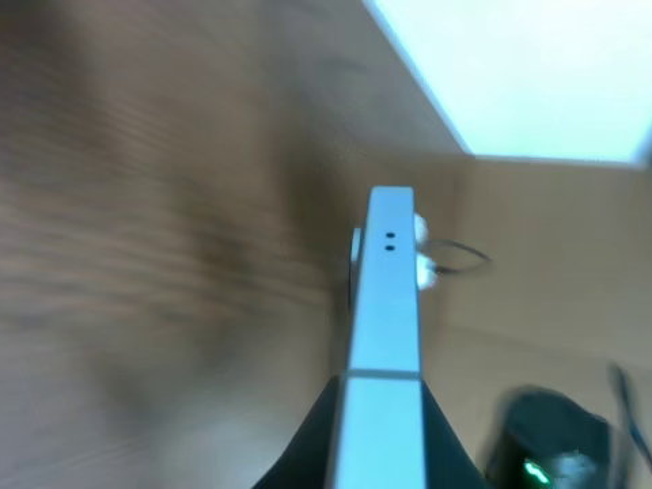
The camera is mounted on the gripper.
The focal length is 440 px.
how far away is the spot at pixel <553, 241> from the camera in this shot
Reply in plain English.
Answer:
91.6 centimetres, roughly.
the depth at the spot at pixel <480, 249>? Reply in plain English.
Answer:
Roughly 99.2 centimetres.
How far is it from the spot at pixel <553, 241> over to the spot at pixel <30, 158>? Reply in plain English.
Answer:
Just about 94.1 centimetres.
Looking at this photo, what's the depth of the spot at pixel <576, 26>? Reply in plain English.
Answer:
Depth: 45.5 centimetres.
From the camera's point of view, is the spot at pixel <30, 158> more than 9 centimetres away?
Answer:
yes
Which is closer to where the photo was taken from, the spot at pixel <444, 69> or the spot at pixel <120, 440>? Reply in plain English.
Answer:
It looks like the spot at pixel <120, 440> is nearer.
Can you tell how far the spot at pixel <497, 125> is from the camera? Reply in plain English.
Answer:
Somewhere near 81.8 centimetres.
